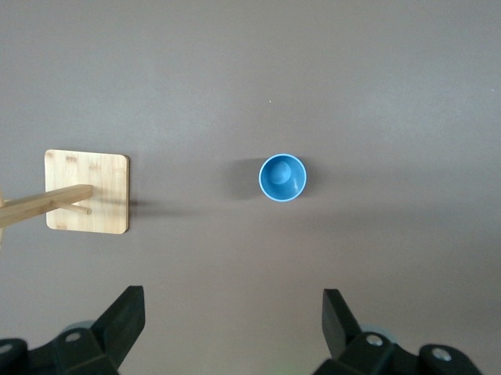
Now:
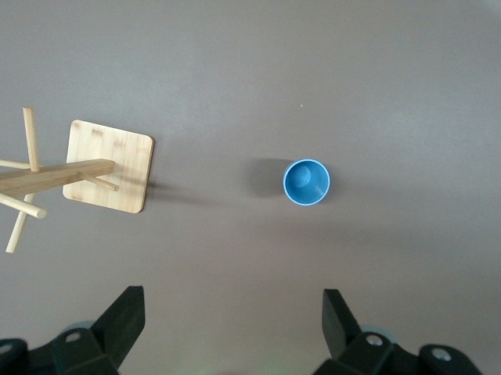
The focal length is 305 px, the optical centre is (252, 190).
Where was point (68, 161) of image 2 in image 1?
[47, 191]
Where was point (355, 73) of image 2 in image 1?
[319, 61]
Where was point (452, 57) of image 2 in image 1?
[415, 29]
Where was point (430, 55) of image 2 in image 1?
[392, 30]
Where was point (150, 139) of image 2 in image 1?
[124, 158]
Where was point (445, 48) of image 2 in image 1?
[406, 21]
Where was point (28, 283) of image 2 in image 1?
[27, 319]
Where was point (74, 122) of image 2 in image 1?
[47, 152]
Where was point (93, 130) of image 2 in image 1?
[67, 157]
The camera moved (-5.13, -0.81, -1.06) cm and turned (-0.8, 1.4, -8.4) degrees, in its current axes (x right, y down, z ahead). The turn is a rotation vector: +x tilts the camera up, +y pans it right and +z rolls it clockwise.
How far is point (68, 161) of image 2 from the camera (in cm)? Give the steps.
In image 1: (47, 191)
Lens distortion: small
With the camera's turn undone = (47, 191) rotated by (0.8, -1.4, 8.4) degrees = (38, 156)
Parallax in x = 38 − 68 = -30 px
Pixels from centre = 38 − 252 = -214 px
Depth = (focal length × move right − pixels from centre × move ahead) / parallax = (305 × (-5.13) − (-214) × (-1.06)) / (-30) = (-1564.65 − 226.84) / (-30) = -1791.49 / (-30) = 59.7 cm
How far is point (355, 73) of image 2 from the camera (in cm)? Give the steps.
In image 1: (319, 61)
Lens distortion: small
With the camera's turn undone = (319, 61) rotated by (0.8, -1.4, 8.4) degrees = (330, 67)
Parallax in x = 330 − 355 = -25 px
Pixels from centre = 330 − 252 = 78 px
Depth = (focal length × move right − pixels from centre × move ahead) / parallax = (305 × (-5.13) − 78 × (-1.06)) / (-25) = (-1564.65 − (-82.68)) / (-25) = -1481.97 / (-25) = 59.3 cm
